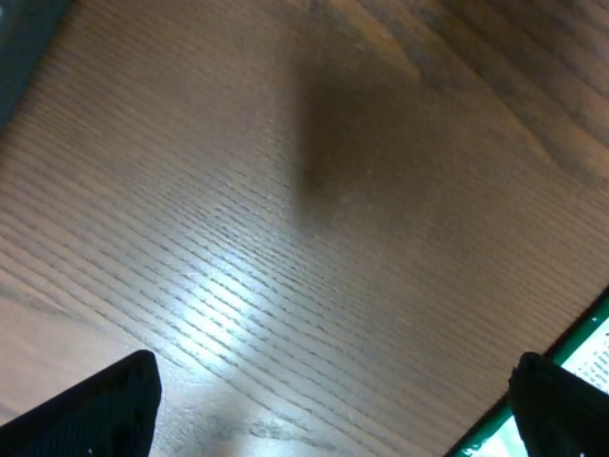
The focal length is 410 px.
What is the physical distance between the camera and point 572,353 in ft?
0.63

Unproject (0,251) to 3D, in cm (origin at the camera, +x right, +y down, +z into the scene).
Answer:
(-14.4, 1.1, 20.5)

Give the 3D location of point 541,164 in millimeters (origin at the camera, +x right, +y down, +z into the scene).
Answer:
(110, -30, 184)

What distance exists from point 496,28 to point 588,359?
0.16 meters

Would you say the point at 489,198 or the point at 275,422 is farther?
the point at 275,422

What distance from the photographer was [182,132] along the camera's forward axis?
191 mm

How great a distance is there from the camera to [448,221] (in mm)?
191

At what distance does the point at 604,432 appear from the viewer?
0.198 feet

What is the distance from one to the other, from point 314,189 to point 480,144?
0.260ft

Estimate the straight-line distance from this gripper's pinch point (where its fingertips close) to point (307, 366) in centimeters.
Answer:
11.6

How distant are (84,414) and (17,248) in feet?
0.55

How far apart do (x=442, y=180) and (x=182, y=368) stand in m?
0.16

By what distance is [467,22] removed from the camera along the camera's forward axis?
17.6cm

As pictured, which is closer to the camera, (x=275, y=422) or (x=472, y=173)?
(x=472, y=173)

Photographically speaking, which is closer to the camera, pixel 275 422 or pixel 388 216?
pixel 388 216

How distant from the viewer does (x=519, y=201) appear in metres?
0.19

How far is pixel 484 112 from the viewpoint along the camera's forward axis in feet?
0.60

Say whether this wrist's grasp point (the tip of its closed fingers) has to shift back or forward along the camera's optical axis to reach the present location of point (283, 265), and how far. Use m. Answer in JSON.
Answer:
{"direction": "forward", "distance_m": 0.103}

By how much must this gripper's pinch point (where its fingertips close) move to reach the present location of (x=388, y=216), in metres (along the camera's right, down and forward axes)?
(0.034, -0.040, 0.097)

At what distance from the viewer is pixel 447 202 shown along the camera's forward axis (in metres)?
0.19

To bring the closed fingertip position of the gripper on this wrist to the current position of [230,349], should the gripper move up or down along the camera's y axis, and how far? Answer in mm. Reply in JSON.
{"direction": "down", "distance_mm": 26}

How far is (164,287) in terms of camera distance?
0.667ft

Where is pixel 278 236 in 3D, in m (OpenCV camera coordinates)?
(-0.012, 0.004, 0.196)

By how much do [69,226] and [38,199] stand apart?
18 millimetres

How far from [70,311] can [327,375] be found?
0.13 metres
